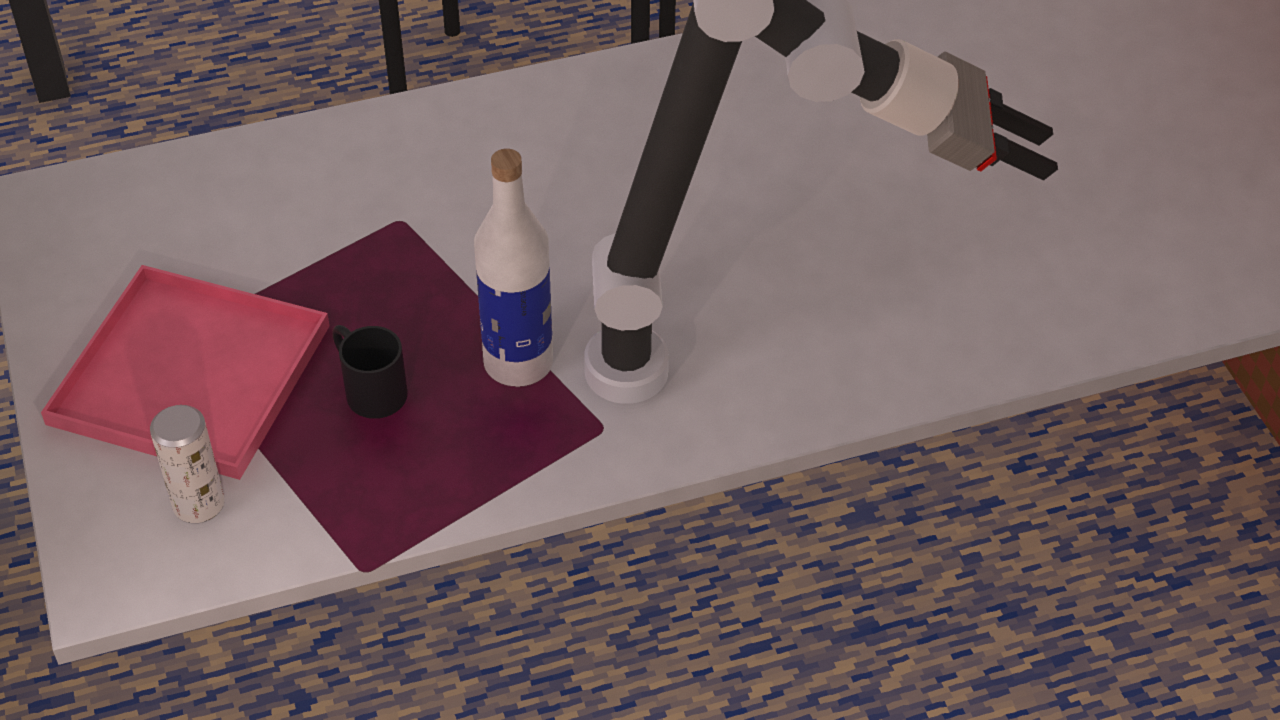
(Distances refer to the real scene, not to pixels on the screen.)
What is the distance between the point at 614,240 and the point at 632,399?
7.99 inches

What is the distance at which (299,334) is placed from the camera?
2174 millimetres

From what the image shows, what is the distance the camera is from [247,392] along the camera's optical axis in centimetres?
211.9

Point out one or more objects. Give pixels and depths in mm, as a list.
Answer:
- tray (188, 363): 2145 mm
- can (187, 463): 1932 mm

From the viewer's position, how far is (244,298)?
2.193 metres

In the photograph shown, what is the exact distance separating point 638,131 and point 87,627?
0.892m

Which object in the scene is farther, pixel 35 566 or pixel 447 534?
pixel 35 566

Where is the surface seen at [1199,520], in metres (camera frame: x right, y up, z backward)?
(0.794, -0.228, -2.802)

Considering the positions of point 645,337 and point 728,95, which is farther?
point 728,95

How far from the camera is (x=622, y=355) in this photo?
81.94 inches

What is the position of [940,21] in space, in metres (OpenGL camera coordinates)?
(0.385, 0.434, -2.533)

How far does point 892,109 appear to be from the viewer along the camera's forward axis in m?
1.820

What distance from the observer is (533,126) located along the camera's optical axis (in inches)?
94.46

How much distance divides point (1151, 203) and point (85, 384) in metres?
1.232

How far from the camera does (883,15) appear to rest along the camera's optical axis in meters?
2.540

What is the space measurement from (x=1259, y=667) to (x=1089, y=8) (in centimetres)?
90.6

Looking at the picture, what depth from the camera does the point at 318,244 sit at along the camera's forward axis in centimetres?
226.8

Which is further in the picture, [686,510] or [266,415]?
[686,510]
